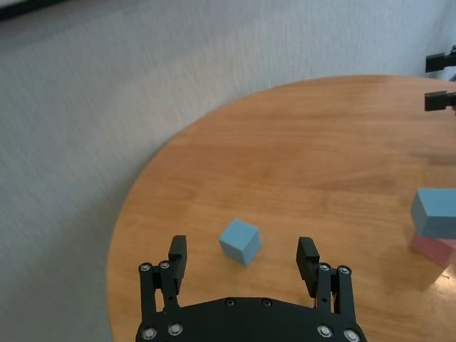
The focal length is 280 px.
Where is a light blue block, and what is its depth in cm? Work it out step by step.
Pixel: (432, 210)
Opposite edges: (433, 189), (433, 237)
Size in pixels = 237 − 189 = 48 px
True size ≈ 4.1 cm
Distance = focal length × true size ÷ size in pixels = 280 × 4.1 ÷ 48 = 23.9 cm
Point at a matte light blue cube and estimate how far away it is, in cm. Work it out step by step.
Pixel: (239, 240)
Opposite edges: (224, 231), (258, 250)
Size in pixels = √((258 − 224)² + (250 − 231)²) = 39 px
True size ≈ 4.1 cm
Distance = focal length × true size ÷ size in pixels = 280 × 4.1 ÷ 39 = 29.4 cm
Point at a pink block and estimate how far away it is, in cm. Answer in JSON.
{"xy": [439, 249], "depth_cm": 24.0}
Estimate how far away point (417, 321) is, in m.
0.22
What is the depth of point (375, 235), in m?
0.28
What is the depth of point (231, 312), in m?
0.11
